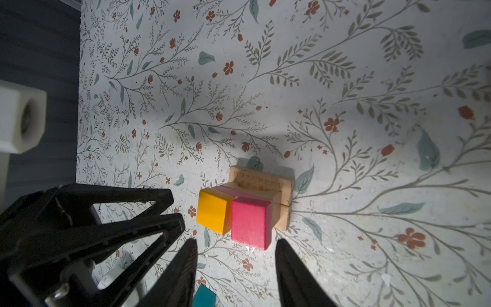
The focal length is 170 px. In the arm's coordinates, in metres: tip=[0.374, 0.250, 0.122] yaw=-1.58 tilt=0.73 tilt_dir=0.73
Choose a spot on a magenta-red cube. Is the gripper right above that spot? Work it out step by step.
Magenta-red cube: pixel (249, 223)
Spot straight below the gripper: (260, 226)
Offset right in the image ≈ -0.009 m
Offset up in the image ≈ 0.001 m
Image right, in the arm's axes = (cos(yaw), sin(yaw)) = (cos(-1.58), sin(-1.58)) = (-0.009, -1.000)
Image up, in the arm's axes = (-sin(yaw), cos(yaw)) = (1.000, -0.009)
Move = offset right × image right + offset up × image up = -0.009 × (-0.009, -1.000) + 0.001 × (1.000, -0.009) = (0.001, 0.009) m
New position = tip + move = (0.374, 0.250) + (0.001, 0.009) = (0.375, 0.259) m
Distance to move = √(0.001² + 0.009²) = 0.009 m
Lined up (within 0.02 m)? 0.009 < 0.02, so yes
